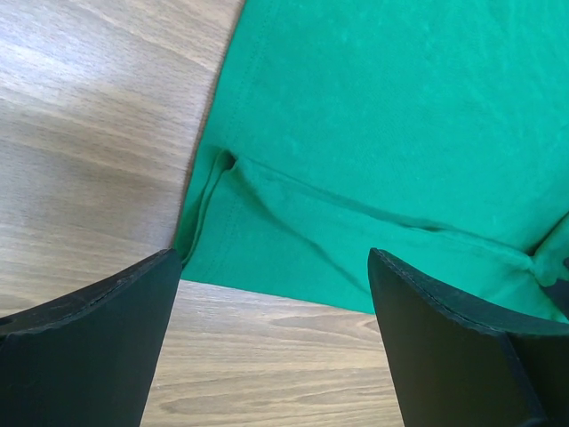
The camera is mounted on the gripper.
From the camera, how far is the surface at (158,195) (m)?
Around 0.20 meters.
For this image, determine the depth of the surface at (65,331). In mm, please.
Around 74 millimeters.
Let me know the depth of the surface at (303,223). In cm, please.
About 24 centimeters.
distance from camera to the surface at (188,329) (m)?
Roughly 0.23 meters from the viewpoint.
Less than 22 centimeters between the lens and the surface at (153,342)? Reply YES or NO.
YES
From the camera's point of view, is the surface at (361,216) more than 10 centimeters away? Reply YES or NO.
YES
